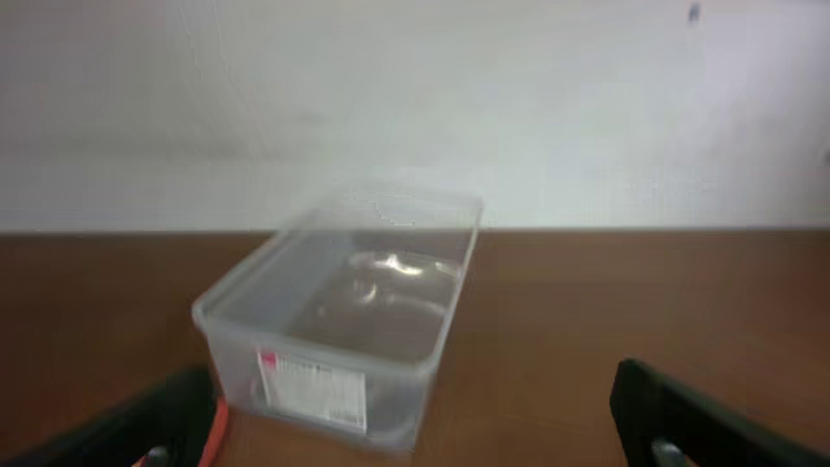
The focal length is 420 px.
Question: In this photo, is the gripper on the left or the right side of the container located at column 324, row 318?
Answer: right

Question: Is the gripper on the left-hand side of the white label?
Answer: no

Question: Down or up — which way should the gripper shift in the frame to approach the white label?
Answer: down

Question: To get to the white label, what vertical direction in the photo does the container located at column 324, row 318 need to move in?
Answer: down

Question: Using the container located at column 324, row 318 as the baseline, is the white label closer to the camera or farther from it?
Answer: closer

